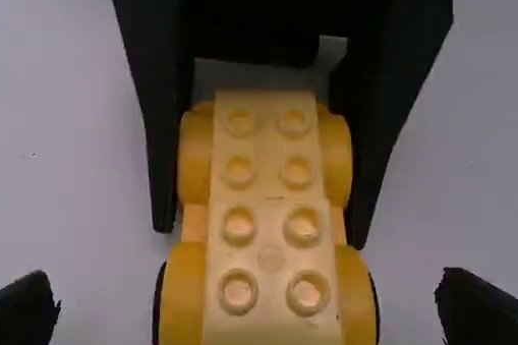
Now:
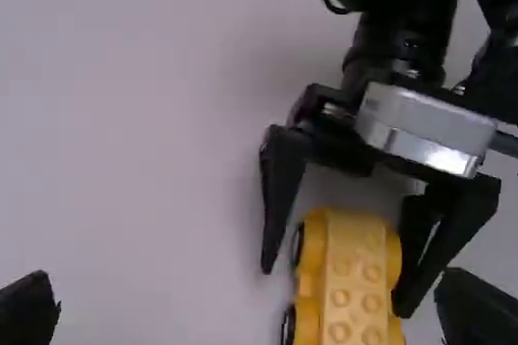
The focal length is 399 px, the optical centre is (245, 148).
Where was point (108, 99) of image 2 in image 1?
out of view
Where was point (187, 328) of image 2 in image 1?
hidden
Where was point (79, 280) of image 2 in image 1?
out of view
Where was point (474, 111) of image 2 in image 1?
moved
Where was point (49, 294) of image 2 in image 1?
on the gripper
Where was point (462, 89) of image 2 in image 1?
moved
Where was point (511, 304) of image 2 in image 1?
on the gripper
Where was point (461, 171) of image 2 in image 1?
moved
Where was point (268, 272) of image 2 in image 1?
moved
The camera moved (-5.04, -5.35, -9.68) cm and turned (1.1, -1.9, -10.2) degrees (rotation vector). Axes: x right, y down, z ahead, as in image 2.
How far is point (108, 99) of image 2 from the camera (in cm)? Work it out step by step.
Match in image 1: out of view, so can't triangulate
Depth by eye ≈ 29.8 cm
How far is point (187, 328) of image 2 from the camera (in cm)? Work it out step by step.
Match in image 1: hidden, so can't triangulate
Depth by eye ≈ 22.1 cm
